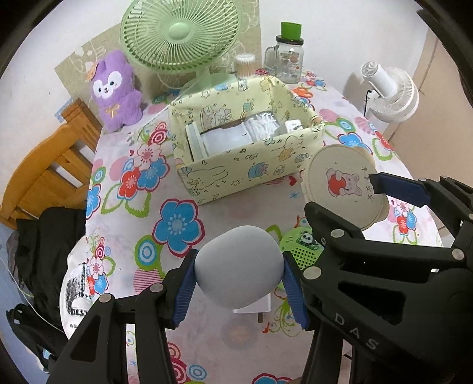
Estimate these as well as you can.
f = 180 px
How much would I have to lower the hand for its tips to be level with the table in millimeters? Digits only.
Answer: 115
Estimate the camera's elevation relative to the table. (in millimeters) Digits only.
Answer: 248
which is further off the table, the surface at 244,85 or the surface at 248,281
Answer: surface at 248,281
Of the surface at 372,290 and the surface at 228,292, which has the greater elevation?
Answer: surface at 372,290
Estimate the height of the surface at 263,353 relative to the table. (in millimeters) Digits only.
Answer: 0
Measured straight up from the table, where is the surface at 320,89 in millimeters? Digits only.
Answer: 0
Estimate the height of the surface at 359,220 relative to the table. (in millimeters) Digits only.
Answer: 132
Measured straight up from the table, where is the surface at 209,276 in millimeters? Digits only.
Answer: 148
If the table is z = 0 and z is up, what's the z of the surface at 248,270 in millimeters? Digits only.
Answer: 148
